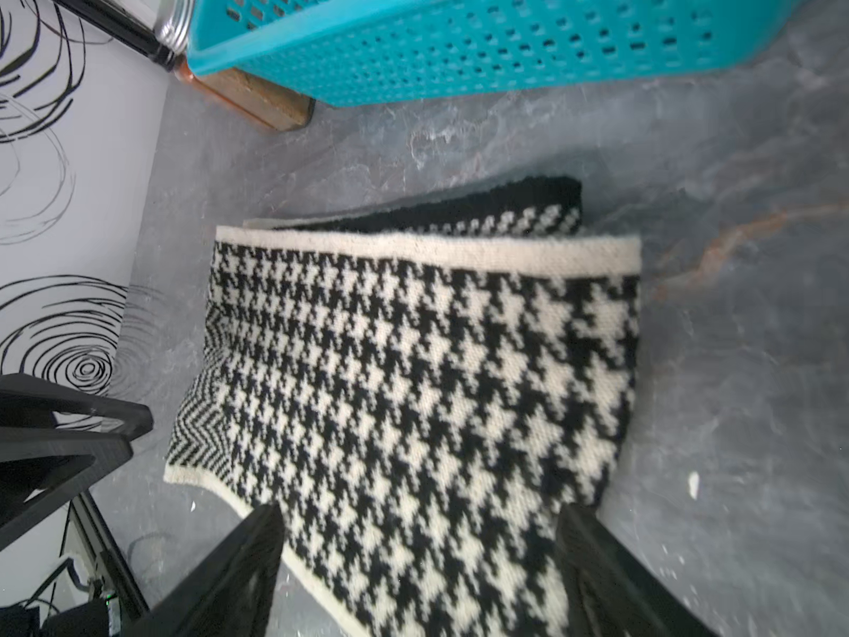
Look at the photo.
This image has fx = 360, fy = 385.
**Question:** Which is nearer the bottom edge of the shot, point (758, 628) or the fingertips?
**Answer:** Point (758, 628) is closer to the bottom edge than the fingertips.

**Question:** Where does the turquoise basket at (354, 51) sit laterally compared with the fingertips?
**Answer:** 3.7 centimeters to the left to line up with the turquoise basket at (354, 51).

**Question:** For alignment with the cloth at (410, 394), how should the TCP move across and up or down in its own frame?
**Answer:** To center the cloth at (410, 394) on the tool axis, the gripper moves 0.7 centimeters to the left and 4.1 centimeters down.

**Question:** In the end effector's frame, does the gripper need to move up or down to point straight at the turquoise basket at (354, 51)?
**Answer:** To aim directly at the turquoise basket at (354, 51), the end effector must shift, in its own frame, up.

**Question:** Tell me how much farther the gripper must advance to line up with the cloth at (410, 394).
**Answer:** It's 10.3 centimeters.

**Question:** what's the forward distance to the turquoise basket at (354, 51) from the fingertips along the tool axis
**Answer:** 16.3 centimeters from the fingertips.

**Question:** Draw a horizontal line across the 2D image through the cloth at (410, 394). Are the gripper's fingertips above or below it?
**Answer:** In the 2D image, the gripper's fingertips are below the cloth at (410, 394).

